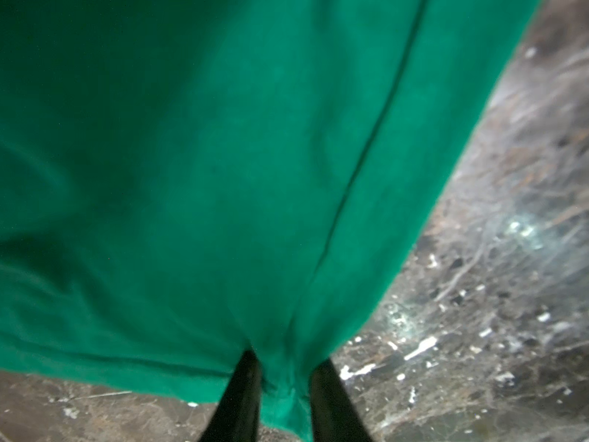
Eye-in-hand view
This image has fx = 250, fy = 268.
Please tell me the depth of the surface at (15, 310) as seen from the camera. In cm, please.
8 centimeters
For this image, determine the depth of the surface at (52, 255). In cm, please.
7 centimeters
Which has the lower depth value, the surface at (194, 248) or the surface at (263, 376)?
the surface at (194, 248)
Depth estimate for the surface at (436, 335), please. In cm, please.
9 centimeters
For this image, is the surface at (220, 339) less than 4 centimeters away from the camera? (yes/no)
no
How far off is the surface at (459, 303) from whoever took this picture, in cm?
8 centimeters
